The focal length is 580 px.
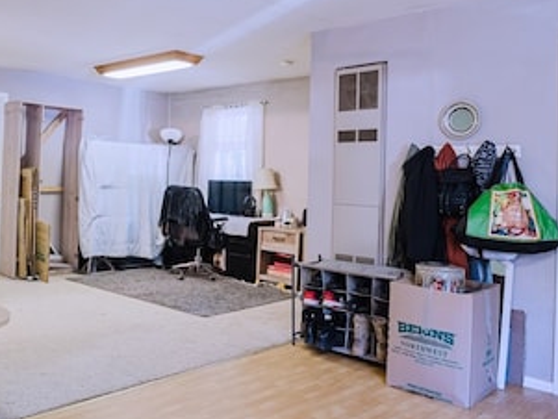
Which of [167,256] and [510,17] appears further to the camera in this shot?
[167,256]

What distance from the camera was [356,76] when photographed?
4.38 m

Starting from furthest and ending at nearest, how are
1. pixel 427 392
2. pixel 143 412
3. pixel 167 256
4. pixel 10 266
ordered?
pixel 167 256
pixel 10 266
pixel 427 392
pixel 143 412

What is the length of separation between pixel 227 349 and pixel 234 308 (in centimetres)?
124

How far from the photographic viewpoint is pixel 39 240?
6.02m

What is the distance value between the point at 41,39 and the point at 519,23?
3.61m

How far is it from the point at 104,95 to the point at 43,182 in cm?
141

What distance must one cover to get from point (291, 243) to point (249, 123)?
1.81 m

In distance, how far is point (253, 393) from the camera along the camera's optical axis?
11.0 ft

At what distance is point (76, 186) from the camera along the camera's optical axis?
6.65 meters

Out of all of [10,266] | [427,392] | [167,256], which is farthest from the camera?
[167,256]

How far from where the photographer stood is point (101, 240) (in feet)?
22.1

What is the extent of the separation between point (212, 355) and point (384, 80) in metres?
2.26

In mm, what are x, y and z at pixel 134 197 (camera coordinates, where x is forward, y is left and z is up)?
(7039, 1821, 150)

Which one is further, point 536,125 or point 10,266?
point 10,266

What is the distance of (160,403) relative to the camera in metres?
3.10

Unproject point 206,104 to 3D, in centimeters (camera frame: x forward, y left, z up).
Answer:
(773, 100, 143)

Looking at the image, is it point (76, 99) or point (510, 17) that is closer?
point (510, 17)

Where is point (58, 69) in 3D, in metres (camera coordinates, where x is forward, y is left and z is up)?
(6.17, 2.52, 1.61)

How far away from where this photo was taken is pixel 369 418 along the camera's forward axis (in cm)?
319

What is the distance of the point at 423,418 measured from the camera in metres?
3.26

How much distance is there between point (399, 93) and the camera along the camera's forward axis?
422 centimetres

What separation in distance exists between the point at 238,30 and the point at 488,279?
250 cm
